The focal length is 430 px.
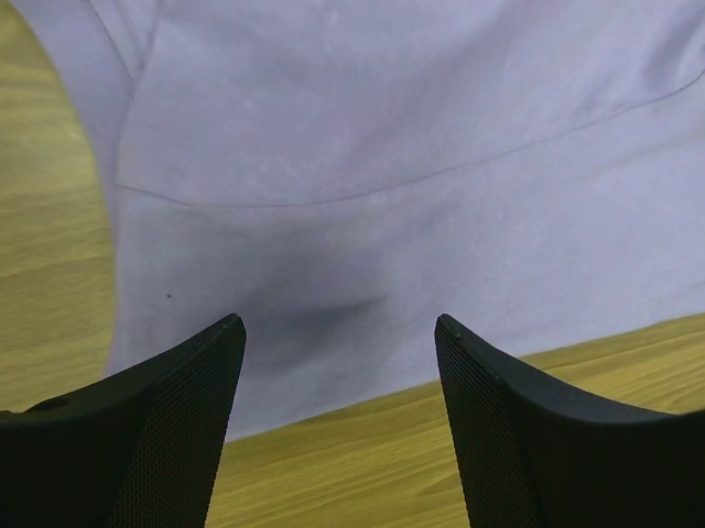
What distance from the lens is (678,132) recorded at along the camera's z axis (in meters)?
0.18

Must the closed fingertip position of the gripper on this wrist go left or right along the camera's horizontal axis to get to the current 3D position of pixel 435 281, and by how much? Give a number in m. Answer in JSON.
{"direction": "right", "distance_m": 0.039}

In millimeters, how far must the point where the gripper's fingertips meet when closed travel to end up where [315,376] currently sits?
40

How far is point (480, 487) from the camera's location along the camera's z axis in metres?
0.10

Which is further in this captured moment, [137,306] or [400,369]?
[400,369]

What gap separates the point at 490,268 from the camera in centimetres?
17.9

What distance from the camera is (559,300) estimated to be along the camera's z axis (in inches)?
7.54

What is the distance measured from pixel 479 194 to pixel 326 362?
3.57 inches

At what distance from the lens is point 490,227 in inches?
6.78

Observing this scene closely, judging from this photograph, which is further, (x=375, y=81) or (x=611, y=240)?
(x=611, y=240)

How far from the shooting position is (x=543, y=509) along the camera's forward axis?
69 mm

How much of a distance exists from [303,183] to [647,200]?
148 millimetres

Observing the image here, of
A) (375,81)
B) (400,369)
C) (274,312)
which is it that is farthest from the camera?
(400,369)

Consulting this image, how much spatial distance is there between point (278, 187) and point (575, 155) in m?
0.12

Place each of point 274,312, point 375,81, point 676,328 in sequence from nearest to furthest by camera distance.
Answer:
point 375,81, point 274,312, point 676,328

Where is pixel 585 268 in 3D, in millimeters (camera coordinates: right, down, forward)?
(102, 0, 189)

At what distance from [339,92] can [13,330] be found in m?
0.14

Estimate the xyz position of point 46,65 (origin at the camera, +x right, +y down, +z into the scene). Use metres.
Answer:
(-0.092, -0.061, 0.127)

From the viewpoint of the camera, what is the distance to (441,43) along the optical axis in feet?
0.47

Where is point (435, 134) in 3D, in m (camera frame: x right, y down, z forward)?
(0.029, -0.048, 0.154)

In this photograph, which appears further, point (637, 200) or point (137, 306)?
point (637, 200)

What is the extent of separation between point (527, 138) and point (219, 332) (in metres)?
0.13

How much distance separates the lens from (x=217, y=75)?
0.13 meters

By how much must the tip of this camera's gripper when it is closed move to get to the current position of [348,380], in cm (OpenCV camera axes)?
(0.4, 2.8, 3.3)

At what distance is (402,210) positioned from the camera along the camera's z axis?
0.532 ft

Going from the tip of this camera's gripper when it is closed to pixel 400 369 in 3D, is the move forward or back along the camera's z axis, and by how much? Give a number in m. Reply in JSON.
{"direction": "forward", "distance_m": 0.037}
